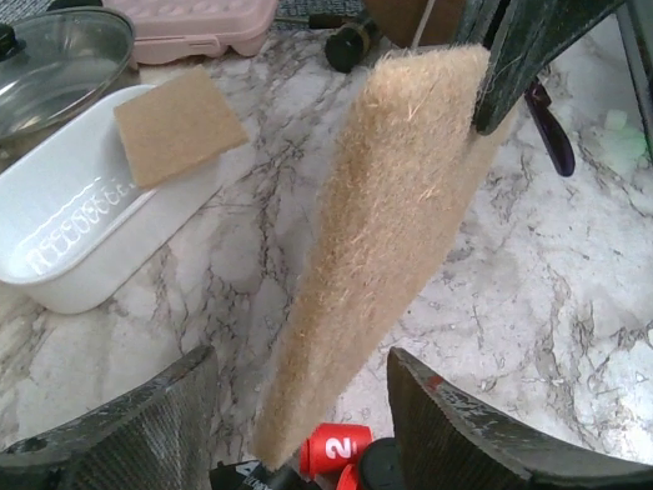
Looking down the gripper's axis, the fingertips are behind the red coffee capsule at [335, 445] by 4 centimeters.
